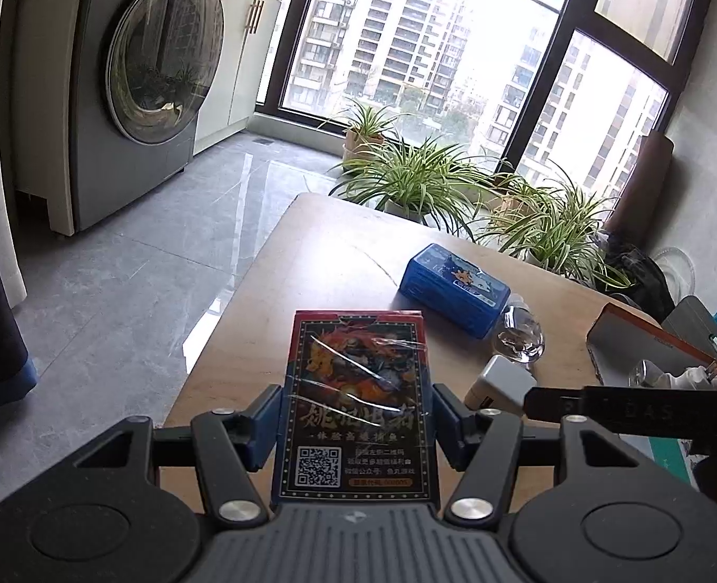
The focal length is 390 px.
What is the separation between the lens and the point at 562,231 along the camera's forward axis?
1199 millimetres

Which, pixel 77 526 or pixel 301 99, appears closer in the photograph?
pixel 77 526

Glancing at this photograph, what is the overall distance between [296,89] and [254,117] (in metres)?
0.246

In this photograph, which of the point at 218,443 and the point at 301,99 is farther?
the point at 301,99

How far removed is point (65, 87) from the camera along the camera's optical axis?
0.570 m

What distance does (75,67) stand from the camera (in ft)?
1.830

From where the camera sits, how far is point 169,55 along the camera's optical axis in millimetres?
811

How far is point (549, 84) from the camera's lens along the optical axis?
59.53 inches

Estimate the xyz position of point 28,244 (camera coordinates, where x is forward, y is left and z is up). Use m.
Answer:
(0.721, 0.820, 0.125)

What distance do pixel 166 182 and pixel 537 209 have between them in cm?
128.4

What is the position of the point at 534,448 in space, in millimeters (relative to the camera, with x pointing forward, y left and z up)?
(86, -44, -39)

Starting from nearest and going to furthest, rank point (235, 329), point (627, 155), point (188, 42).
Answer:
point (235, 329), point (188, 42), point (627, 155)

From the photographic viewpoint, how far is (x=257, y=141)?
1.685 m

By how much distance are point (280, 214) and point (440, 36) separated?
116.7cm

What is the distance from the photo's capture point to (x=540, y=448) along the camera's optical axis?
0.281ft

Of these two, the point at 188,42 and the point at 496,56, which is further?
the point at 496,56

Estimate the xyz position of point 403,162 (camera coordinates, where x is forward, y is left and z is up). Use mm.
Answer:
(1270, -150, 434)

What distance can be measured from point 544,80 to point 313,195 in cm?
165.1

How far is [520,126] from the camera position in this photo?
165.9cm

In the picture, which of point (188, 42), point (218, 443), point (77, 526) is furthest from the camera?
point (188, 42)

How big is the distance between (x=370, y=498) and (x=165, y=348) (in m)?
0.666

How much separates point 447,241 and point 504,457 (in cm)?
40.2

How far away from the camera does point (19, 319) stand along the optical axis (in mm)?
569
